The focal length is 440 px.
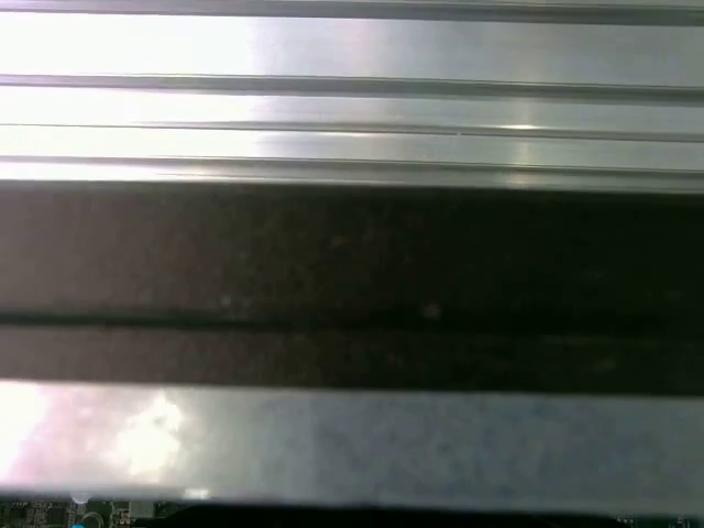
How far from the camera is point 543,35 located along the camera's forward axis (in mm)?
204

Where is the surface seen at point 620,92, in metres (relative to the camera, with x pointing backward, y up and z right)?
(-0.203, 0.084, 0.127)

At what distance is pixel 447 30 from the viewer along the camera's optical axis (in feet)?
0.669

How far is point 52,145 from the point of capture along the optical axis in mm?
203

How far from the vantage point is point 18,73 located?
203 mm

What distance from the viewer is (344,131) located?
0.206 metres

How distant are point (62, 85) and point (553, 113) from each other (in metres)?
0.233

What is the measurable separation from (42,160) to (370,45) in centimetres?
16.4

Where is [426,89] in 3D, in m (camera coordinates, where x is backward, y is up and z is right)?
(-0.203, 0.084, 0.035)

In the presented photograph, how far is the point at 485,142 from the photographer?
20.5cm

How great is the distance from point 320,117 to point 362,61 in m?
0.032

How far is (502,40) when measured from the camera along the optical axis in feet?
0.666

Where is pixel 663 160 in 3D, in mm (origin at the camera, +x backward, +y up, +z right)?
(-202, 52, 147)

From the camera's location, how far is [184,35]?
0.665ft

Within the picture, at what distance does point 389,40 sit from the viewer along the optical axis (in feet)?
0.666

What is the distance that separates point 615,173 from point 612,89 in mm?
40

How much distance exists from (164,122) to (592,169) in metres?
0.202

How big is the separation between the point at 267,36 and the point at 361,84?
49mm
